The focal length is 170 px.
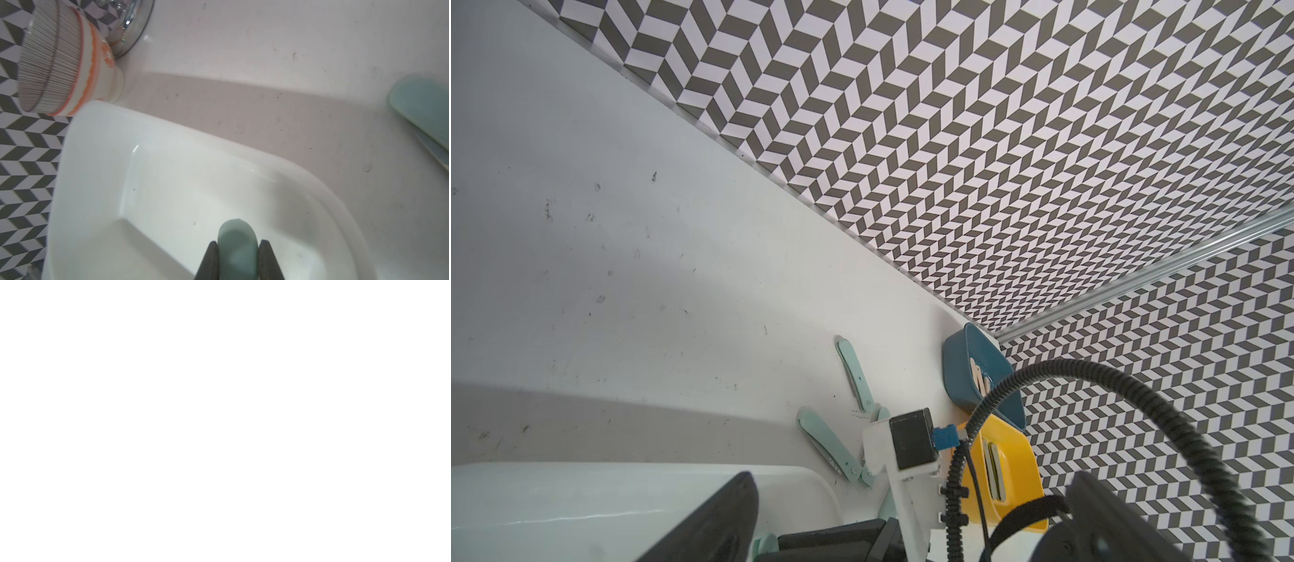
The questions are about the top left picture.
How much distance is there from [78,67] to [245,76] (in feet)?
0.59

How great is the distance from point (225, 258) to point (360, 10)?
169 mm

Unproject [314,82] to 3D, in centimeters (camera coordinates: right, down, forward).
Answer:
(6.6, -3.9, 13.1)

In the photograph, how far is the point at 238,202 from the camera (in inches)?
5.65

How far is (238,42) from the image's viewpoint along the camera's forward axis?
6.44 inches

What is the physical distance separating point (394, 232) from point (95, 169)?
10.42 inches

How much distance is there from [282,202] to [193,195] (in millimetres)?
82

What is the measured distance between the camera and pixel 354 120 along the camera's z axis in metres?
0.12

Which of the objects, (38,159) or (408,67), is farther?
(38,159)

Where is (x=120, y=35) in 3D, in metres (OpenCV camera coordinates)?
(-0.138, -0.129, 0.235)

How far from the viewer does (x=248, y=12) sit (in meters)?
0.16

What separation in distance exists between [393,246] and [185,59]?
0.22 metres

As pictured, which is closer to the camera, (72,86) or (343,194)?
(343,194)

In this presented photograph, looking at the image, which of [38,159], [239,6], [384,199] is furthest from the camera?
[38,159]

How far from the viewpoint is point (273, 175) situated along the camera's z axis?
13.4 centimetres

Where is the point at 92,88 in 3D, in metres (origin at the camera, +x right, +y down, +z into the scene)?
(-0.149, -0.054, 0.197)

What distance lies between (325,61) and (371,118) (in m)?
0.05

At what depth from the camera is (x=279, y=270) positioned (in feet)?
0.22

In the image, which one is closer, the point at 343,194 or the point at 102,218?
the point at 343,194

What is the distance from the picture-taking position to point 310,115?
0.13 meters

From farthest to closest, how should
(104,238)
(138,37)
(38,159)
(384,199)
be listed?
(38,159) → (138,37) → (104,238) → (384,199)

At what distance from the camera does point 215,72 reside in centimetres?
17.1

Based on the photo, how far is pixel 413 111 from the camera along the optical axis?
10.2cm
